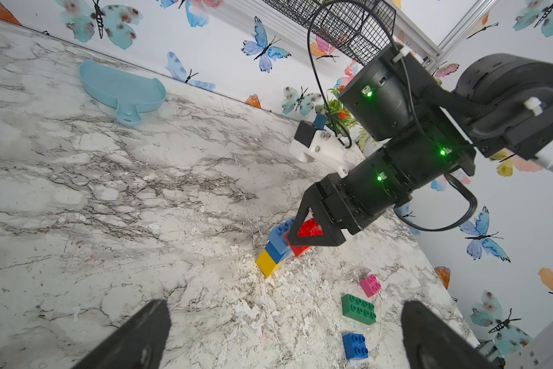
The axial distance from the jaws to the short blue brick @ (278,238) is 19.3 cm.
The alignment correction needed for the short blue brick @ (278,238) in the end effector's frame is 0.5 cm to the left and 13.4 cm down.
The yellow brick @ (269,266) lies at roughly 38.9 cm from the camera.
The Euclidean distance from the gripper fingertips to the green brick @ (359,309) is 41.4 cm.
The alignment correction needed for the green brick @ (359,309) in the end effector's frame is 14.1 cm to the right and 31.8 cm down.
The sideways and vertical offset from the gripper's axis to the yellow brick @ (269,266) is 2.1 cm to the left and 21.3 cm down.
